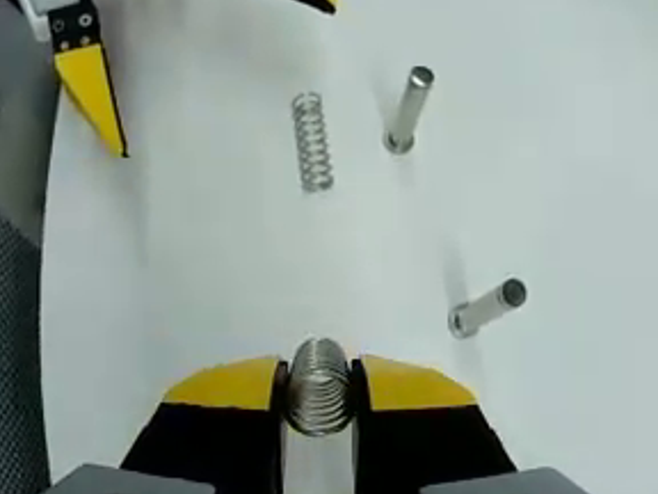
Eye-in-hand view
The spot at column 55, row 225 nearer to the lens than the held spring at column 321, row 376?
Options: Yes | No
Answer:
No
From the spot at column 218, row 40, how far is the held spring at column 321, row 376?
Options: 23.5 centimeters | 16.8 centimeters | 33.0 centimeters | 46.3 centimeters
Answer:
23.5 centimeters
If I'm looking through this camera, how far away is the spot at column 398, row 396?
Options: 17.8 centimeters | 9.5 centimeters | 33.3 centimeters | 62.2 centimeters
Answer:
9.5 centimeters
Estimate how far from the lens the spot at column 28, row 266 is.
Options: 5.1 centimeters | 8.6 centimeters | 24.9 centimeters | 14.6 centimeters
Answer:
24.9 centimeters
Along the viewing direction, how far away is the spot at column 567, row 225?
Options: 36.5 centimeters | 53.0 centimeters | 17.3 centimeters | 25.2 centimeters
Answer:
25.2 centimeters
